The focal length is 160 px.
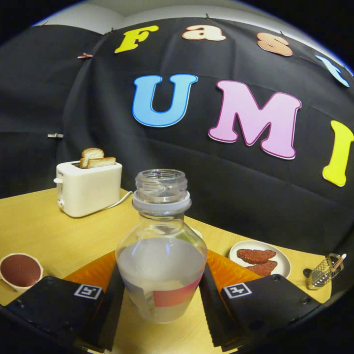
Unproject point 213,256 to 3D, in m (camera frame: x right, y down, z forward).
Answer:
(0.032, 0.075, 0.116)

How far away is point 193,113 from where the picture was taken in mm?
596

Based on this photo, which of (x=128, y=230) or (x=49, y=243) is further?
(x=128, y=230)

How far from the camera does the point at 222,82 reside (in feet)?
1.742

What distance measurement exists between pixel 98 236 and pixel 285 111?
0.791 m

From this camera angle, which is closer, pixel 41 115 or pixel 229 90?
pixel 229 90

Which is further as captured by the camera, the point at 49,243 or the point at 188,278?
the point at 49,243

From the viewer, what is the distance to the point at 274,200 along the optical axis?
1.751ft

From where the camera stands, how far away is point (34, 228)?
28.5 centimetres

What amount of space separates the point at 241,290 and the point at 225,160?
0.559 meters

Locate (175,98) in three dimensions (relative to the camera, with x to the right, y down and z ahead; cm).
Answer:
(0.2, -38.4, 60.9)

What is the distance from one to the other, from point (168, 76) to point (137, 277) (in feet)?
2.613

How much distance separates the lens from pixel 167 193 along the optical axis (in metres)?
0.084

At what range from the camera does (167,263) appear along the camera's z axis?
0.267ft

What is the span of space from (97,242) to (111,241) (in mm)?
35

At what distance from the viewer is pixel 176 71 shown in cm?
58.5

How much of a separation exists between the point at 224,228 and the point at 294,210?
31.0 centimetres

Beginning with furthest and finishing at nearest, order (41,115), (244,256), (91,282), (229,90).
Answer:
1. (41,115)
2. (229,90)
3. (244,256)
4. (91,282)

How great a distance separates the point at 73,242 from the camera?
292 mm

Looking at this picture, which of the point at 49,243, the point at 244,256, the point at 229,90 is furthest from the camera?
the point at 229,90

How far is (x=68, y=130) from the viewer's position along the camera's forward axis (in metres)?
0.851

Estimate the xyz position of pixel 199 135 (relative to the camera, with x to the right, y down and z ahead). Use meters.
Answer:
(0.090, -0.184, 0.602)

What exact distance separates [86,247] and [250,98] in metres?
0.761
